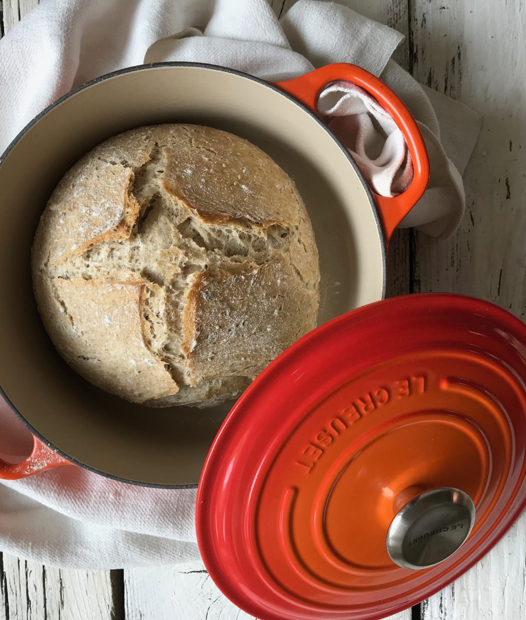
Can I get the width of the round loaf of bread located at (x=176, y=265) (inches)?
about 6.9 inches
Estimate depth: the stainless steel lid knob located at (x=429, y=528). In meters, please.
about 0.458 meters
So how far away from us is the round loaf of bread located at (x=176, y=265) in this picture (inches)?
about 19.8 inches
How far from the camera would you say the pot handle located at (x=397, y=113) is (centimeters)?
about 49.3 centimeters
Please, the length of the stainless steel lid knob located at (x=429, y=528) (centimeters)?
about 5.6 centimeters
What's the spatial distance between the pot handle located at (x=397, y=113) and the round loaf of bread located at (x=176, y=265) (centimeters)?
about 16.1 centimeters
